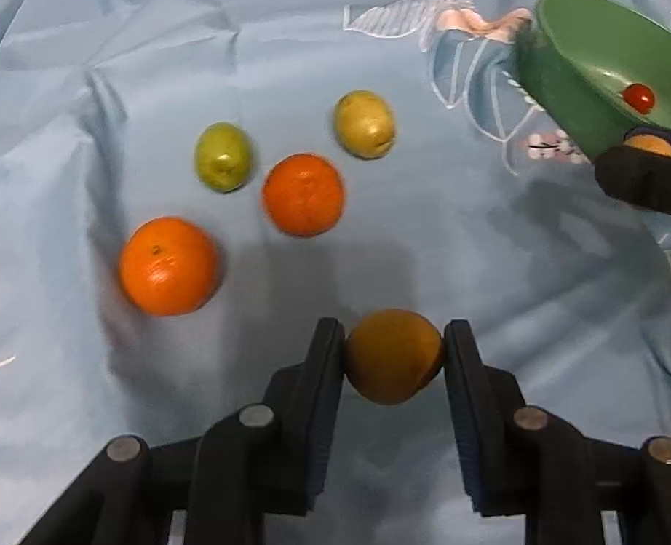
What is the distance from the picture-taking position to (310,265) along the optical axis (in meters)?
0.23

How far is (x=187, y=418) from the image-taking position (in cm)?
18.0

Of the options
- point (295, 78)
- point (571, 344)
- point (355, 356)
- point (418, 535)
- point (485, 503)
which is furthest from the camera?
point (295, 78)

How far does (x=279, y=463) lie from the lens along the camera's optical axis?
72mm

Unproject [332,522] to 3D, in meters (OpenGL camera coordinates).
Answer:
(-0.004, -0.101, -0.159)

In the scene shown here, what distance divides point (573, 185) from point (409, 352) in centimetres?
18.7

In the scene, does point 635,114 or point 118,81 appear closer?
point 635,114

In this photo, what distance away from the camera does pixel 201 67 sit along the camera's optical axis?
0.28m

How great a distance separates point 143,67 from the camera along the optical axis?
262 mm

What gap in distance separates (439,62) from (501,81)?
56 mm

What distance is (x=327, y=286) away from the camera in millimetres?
222

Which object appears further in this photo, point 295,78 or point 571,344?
point 295,78

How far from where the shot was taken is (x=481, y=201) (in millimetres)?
252

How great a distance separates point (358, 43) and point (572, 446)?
0.32 m

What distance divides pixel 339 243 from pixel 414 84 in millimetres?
151

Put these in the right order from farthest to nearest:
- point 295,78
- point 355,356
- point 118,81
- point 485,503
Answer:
point 295,78, point 118,81, point 355,356, point 485,503

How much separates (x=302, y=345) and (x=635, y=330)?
0.17 m

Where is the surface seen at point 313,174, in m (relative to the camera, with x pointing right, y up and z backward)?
(-0.011, 0.047, -0.213)

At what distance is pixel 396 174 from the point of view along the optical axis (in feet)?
0.85

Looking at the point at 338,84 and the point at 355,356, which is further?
the point at 338,84

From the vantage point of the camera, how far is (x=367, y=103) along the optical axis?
247 millimetres

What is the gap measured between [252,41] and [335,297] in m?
0.19

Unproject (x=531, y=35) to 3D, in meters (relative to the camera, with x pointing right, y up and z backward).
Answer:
(0.131, 0.162, -0.252)
